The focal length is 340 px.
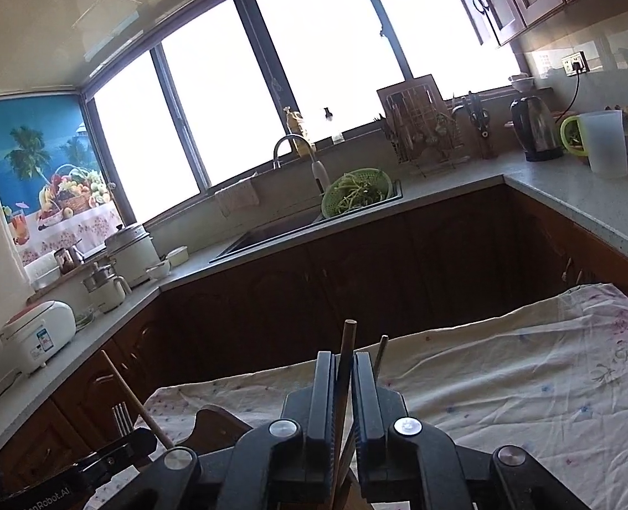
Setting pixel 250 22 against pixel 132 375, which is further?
pixel 250 22

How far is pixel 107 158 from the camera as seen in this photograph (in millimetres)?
2040

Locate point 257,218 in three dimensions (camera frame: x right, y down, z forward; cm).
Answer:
(-30.0, -19.4, 178.5)

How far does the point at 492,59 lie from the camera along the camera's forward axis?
55.19 inches

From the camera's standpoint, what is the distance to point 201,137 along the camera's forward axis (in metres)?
1.935

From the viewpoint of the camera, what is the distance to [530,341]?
0.339m

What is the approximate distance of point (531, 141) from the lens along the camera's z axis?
0.939 m

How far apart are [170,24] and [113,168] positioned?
105.5 centimetres

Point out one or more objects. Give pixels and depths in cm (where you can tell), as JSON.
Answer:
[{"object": "fork", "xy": [122, 417], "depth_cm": 19.5}, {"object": "kettle", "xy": [534, 126], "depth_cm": 91.7}, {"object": "wooden chopstick", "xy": [346, 353]}]

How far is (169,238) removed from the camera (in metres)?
1.990

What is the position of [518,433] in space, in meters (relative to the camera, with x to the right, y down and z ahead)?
(0.191, 0.167, 0.246)

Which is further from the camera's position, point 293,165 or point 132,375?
point 293,165

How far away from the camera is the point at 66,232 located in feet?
5.350

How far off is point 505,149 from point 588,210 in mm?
935

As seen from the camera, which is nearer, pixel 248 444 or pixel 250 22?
pixel 248 444

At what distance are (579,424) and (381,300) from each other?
99.3 centimetres

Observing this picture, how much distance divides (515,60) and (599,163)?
1174 mm

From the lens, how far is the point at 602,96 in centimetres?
82.2
